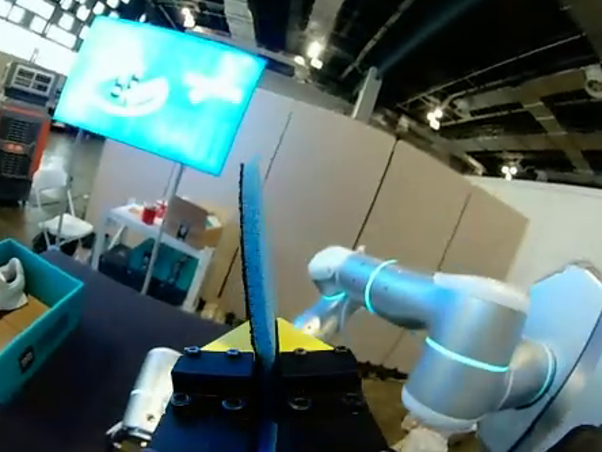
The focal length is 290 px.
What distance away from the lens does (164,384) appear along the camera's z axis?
412mm

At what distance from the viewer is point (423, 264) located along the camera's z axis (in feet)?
7.000

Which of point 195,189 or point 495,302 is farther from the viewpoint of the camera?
point 195,189

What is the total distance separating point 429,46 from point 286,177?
484.7 centimetres

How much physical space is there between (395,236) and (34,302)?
2.138 meters

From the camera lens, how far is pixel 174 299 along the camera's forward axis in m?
1.785

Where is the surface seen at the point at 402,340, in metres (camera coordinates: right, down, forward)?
(0.927, 1.024, 2.336)

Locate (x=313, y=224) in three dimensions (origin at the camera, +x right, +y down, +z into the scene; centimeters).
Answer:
(9.4, -0.9, 208.6)

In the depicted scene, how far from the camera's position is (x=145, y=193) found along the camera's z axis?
2.152m

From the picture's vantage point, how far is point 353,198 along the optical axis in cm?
204.3

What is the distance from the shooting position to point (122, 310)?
0.746 metres

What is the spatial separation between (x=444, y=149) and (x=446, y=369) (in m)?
8.115

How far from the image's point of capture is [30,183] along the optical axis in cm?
207.7

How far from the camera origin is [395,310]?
0.407 meters

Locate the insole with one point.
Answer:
[254, 272]

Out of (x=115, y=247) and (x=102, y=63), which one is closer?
(x=102, y=63)

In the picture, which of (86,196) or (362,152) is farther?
(86,196)

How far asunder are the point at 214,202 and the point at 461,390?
6.743 ft
